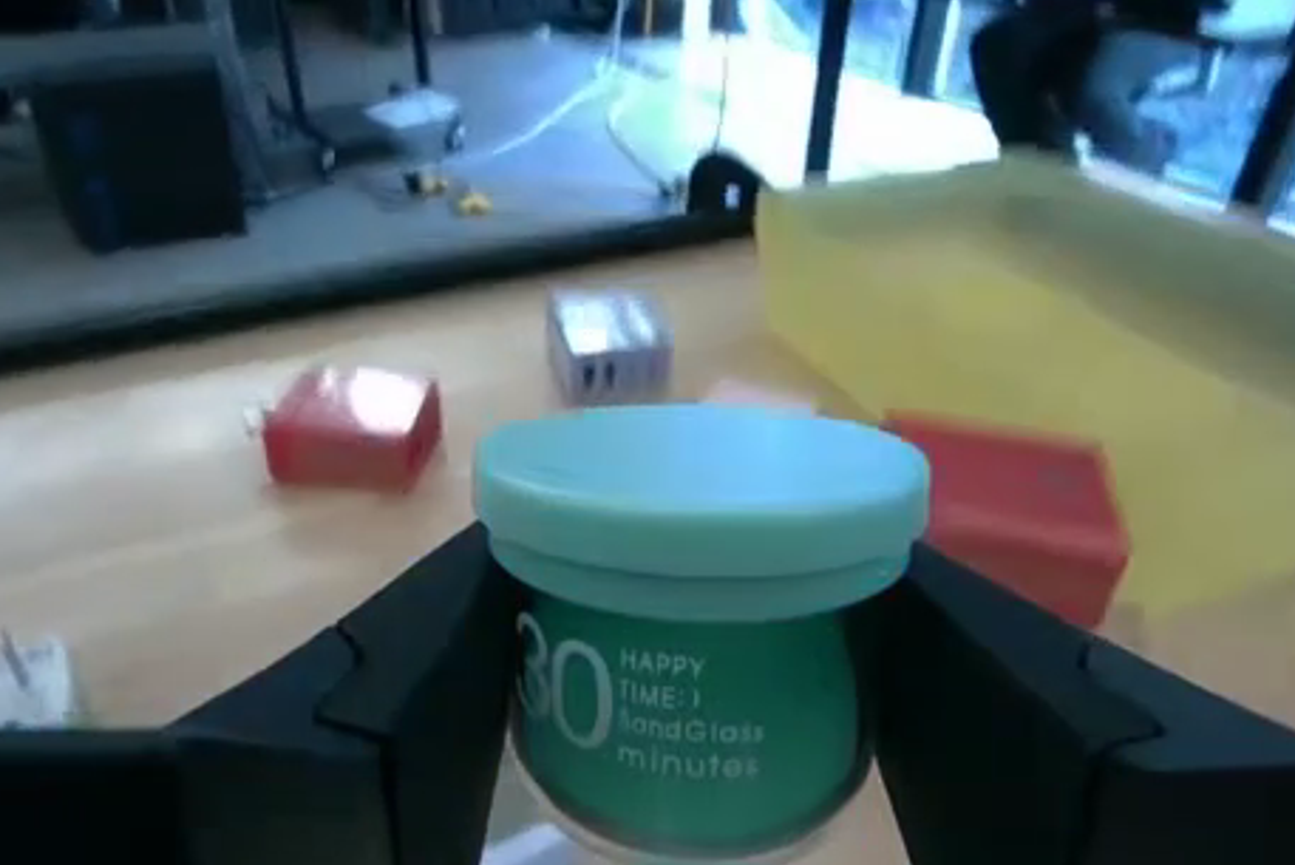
Is it wrong to say that the teal lid sits right of the red block-shaped charger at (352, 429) from the camera's point of view?
no
If the red block-shaped charger were nudged slightly to the left from the camera's view, would the red block-shaped charger and the teal lid end up further apart or closer together?
further apart
Assuming they are the same real size, which would fill less of this camera's frame, the red block-shaped charger or the teal lid?
the red block-shaped charger
Would the camera flash's light be weaker by the time it reached the teal lid than at the red block-shaped charger?
no
